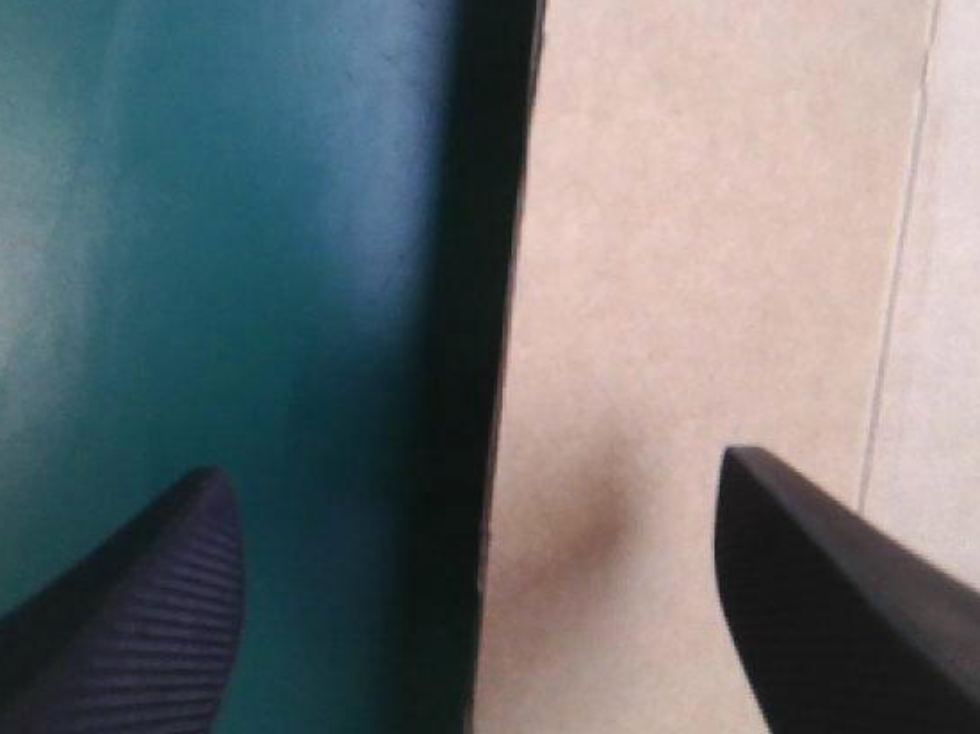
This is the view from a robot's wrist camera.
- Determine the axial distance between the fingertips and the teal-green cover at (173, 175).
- 4.5 cm.
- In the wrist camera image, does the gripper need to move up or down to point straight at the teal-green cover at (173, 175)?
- Up.
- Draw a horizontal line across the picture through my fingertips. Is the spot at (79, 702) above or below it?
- Below.
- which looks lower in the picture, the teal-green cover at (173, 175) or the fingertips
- The fingertips.
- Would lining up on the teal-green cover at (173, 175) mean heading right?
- No.
